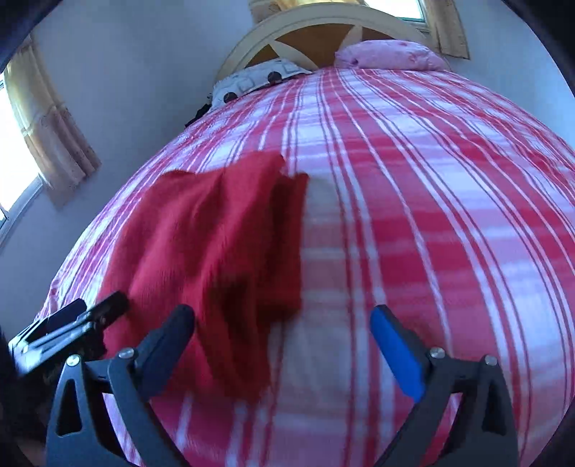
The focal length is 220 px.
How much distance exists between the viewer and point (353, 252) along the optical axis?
150mm

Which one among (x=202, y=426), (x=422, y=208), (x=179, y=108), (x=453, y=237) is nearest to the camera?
(x=202, y=426)

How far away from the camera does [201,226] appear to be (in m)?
0.152

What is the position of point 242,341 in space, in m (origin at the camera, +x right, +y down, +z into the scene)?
(-0.022, 0.055, 0.116)

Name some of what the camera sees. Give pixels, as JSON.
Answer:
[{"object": "arched headboard", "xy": [316, 21]}]

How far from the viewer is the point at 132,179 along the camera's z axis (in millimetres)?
559

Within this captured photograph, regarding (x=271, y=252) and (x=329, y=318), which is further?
(x=271, y=252)

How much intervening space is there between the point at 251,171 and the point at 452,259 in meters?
0.179

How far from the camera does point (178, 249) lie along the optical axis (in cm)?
14.0

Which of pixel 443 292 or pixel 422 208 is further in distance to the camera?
pixel 422 208

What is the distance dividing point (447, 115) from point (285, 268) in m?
0.414

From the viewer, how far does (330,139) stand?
0.288 meters

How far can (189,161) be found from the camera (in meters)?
0.425

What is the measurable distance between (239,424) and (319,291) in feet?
0.321

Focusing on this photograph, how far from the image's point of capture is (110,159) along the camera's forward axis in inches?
42.02

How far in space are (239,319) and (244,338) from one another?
12 mm

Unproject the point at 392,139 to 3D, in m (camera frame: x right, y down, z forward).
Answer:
(0.150, -0.142, 0.244)

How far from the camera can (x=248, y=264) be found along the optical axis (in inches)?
5.18
